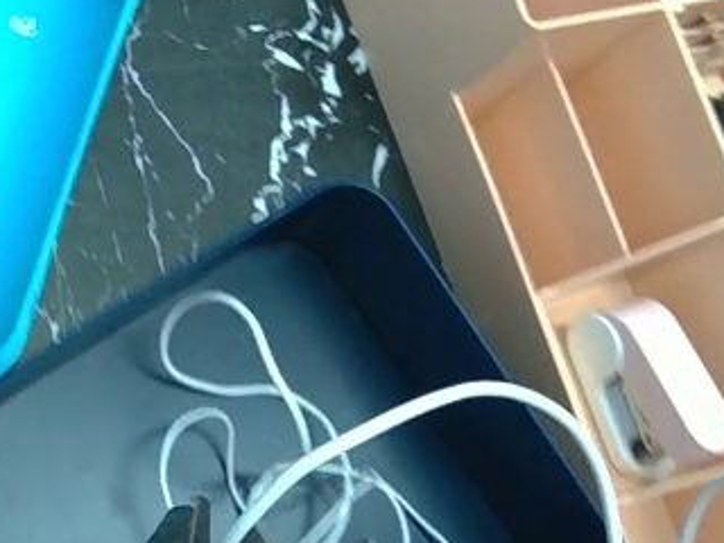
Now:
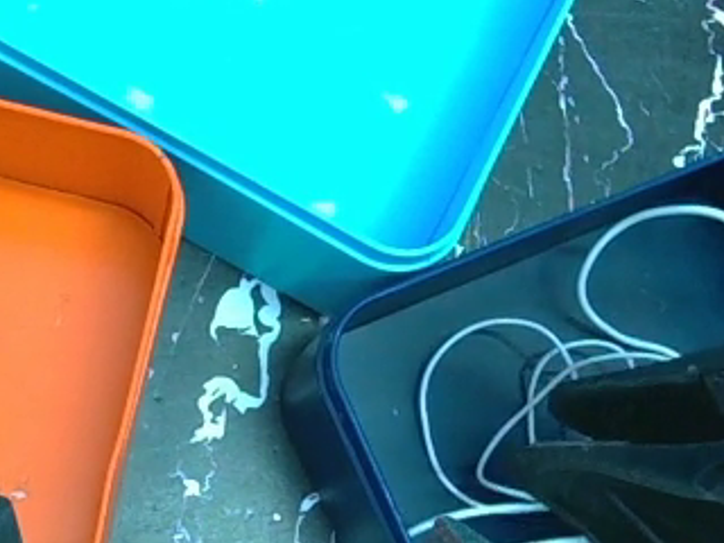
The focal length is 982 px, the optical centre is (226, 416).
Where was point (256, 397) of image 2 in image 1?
out of view
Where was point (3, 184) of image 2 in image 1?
out of view
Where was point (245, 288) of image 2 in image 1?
out of view
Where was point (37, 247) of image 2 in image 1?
out of view
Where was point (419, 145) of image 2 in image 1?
out of view
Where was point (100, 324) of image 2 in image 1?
out of view
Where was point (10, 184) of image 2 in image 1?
out of view
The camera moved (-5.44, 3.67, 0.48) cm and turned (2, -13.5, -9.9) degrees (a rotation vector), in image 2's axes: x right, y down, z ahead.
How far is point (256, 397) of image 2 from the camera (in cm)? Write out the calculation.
In image 1: out of view, so can't triangulate
Depth ≈ 31.7 cm
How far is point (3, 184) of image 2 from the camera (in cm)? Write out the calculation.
In image 1: out of view, so can't triangulate
Depth ≈ 31.5 cm
